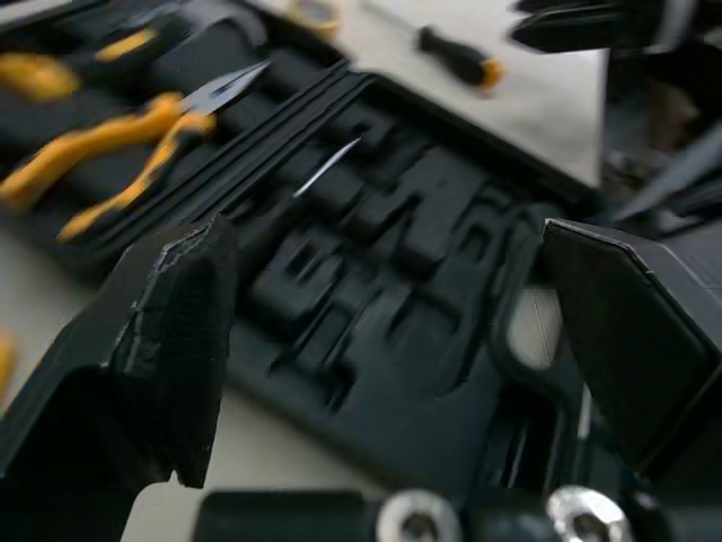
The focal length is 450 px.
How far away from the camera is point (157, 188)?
8.26 inches

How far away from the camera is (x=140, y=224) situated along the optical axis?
19.7cm

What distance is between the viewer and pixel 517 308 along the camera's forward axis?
23.2 cm

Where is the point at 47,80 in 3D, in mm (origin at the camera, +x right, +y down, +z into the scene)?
(-163, -98, 227)

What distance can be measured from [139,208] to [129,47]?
113 millimetres

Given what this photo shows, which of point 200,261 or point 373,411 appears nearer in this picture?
point 200,261

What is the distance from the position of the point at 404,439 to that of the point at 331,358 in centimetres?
4.5

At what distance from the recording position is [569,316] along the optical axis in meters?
0.088

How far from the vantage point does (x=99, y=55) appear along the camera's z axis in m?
0.241

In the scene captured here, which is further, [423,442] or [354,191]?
[354,191]

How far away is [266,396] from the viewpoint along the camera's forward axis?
0.584 feet

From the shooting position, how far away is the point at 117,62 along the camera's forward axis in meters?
0.243

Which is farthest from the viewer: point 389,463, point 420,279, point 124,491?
point 420,279

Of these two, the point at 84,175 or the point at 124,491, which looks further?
the point at 84,175

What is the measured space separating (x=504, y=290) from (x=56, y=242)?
212mm

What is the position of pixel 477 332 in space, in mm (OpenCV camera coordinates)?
(59, 32, 224)

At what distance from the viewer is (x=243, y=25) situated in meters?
0.300

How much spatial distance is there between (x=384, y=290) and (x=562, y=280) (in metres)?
0.139

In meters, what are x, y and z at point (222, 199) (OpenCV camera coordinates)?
(-0.067, -0.034, 0.214)

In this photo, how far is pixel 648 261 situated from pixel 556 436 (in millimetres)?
148

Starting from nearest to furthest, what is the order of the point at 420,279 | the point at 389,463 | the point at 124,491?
the point at 124,491
the point at 389,463
the point at 420,279

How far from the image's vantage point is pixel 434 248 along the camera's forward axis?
24.1 cm

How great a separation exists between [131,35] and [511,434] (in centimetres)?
29.7
